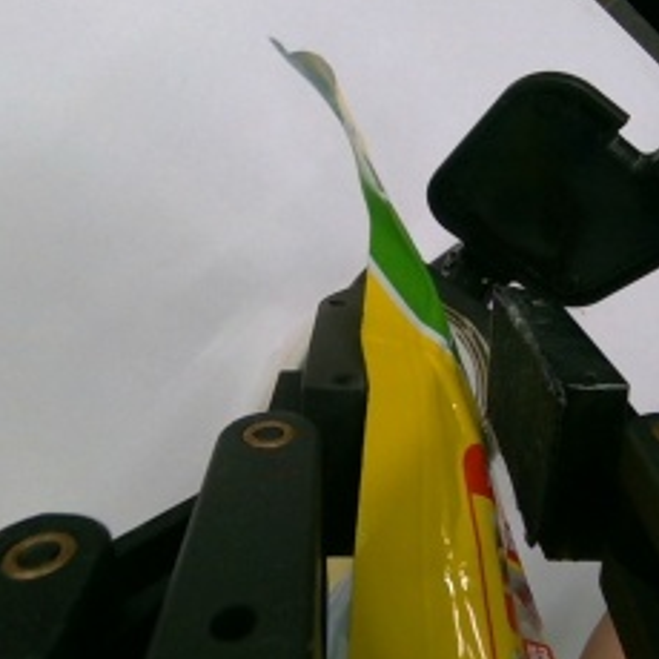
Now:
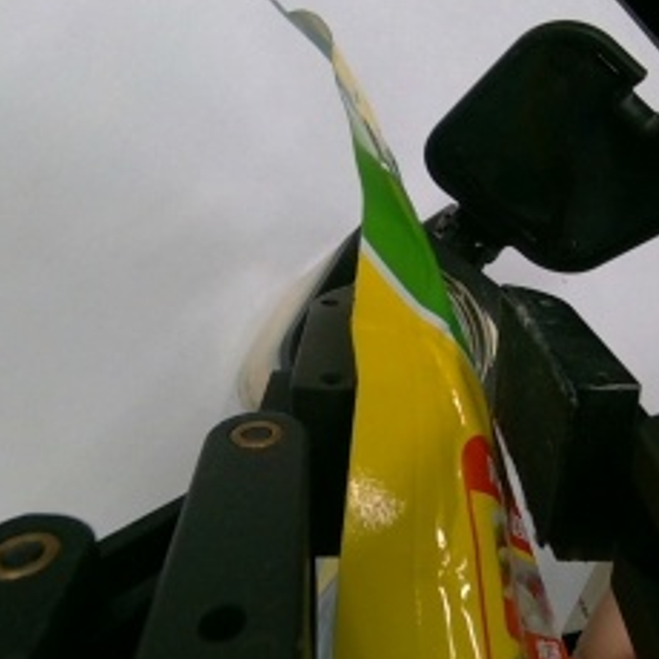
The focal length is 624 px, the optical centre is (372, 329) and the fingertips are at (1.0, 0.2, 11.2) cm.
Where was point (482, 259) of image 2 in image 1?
[488, 295]
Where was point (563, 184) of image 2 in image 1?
[559, 222]
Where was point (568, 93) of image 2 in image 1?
[555, 137]
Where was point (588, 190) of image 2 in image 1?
[584, 227]
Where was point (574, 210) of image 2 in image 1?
[573, 246]
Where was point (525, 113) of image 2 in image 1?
[517, 157]
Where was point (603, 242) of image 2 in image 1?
[603, 276]
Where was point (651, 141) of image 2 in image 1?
[639, 180]
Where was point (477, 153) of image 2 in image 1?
[476, 195]
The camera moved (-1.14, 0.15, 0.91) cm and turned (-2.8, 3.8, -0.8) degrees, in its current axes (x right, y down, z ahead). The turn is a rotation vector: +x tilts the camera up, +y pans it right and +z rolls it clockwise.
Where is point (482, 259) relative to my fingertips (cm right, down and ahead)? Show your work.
Match in image 1: (488, 295)
Lens distortion: small
With the camera's turn undone = (488, 295) rotated by (2.8, -3.8, 0.8) degrees = (447, 266)
Disparity in x = 447 - 482 = -35 px
Pixels from centre = 447 - 372 = 75 px
Depth = (focal length * move right - pixels from centre * move ahead) / disparity = (624 * (-1.14) - 75 * 0.91) / (-35) = (-711.36 - 68.25) / (-35) = -779.61 / (-35) = 22.3 cm
Right of the camera = (x - centre x) * depth / focal length = (482 - 372) * 22.3 / 624 = 3.9 cm
Down from the camera = (y - centre y) * depth / focal length = (259 - 329) * 22.3 / 624 = -2.5 cm
From the fingertips = (right, down, depth) - fingertips = (3.9, -2.5, 22.3) - (1.0, 0.2, 11.2) = (2.9, -2.7, 11.1) cm
Would the fingertips close on that exact spot? no
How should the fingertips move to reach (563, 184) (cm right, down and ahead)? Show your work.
Match in image 1: (559, 222)
Lens distortion: small
With the camera's turn undone = (559, 222) rotated by (2.8, -3.8, 0.8) degrees = (518, 195)
Disparity in x = 518 - 563 = -45 px
Pixels from centre = 518 - 372 = 146 px
Depth = (focal length * move right - pixels from centre * move ahead) / disparity = (624 * (-1.14) - 146 * 0.91) / (-45) = (-711.36 - 132.86) / (-45) = -844.22 / (-45) = 18.8 cm
Right of the camera = (x - centre x) * depth / focal length = (563 - 372) * 18.8 / 624 = 5.8 cm
Down from the camera = (y - centre y) * depth / focal length = (184 - 329) * 18.8 / 624 = -4.4 cm
From the fingertips = (right, down, depth) - fingertips = (5.8, -4.4, 18.8) - (1.0, 0.2, 11.2) = (4.8, -4.6, 7.6) cm
Would the fingertips close on that exact spot? no
